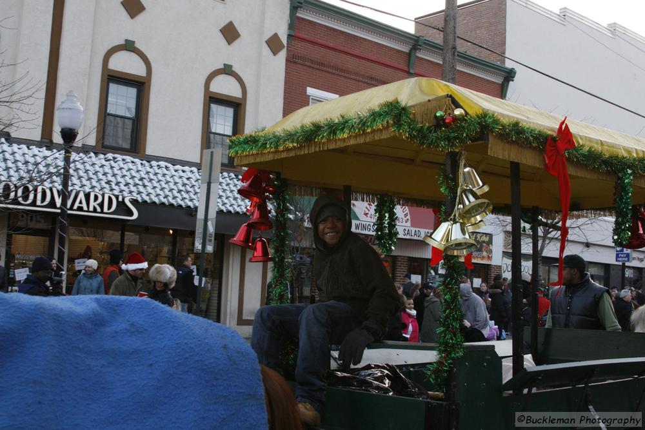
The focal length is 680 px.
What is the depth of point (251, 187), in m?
5.531
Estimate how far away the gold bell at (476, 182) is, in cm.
399.0
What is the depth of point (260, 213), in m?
5.805
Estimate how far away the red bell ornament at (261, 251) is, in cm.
603.9
